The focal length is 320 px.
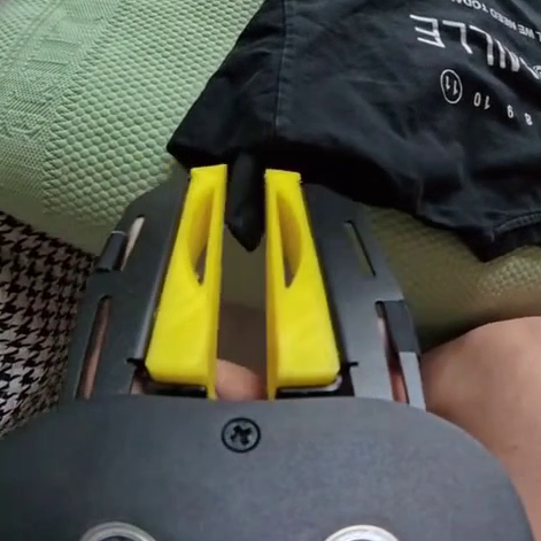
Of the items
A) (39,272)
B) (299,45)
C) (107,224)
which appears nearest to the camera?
(299,45)

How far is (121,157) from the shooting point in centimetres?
19.6

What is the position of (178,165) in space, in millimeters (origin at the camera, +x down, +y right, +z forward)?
(-68, -61, 200)

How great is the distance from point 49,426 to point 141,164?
186 mm

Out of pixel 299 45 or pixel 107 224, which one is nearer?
pixel 299 45

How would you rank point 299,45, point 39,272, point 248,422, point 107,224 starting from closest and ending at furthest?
point 248,422 → point 299,45 → point 107,224 → point 39,272

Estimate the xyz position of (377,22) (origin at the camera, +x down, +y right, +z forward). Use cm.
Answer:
(-18.8, 9.0, 19.5)

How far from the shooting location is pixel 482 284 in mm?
229

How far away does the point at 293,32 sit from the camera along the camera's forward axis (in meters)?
0.181

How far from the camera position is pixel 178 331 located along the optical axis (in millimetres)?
74

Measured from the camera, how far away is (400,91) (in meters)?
0.195

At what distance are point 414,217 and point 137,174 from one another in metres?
0.192

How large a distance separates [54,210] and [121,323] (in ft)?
0.637

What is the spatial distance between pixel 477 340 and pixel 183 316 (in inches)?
9.30

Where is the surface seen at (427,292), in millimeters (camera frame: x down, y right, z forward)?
(21, 119, 234)

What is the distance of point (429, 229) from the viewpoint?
214mm

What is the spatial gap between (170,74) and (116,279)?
0.194 meters

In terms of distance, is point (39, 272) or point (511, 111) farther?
point (39, 272)

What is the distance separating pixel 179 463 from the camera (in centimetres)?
5.1

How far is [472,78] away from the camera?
203mm

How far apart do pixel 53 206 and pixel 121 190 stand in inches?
2.45

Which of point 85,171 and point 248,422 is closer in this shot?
point 248,422

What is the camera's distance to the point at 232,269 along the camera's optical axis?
0.229 metres
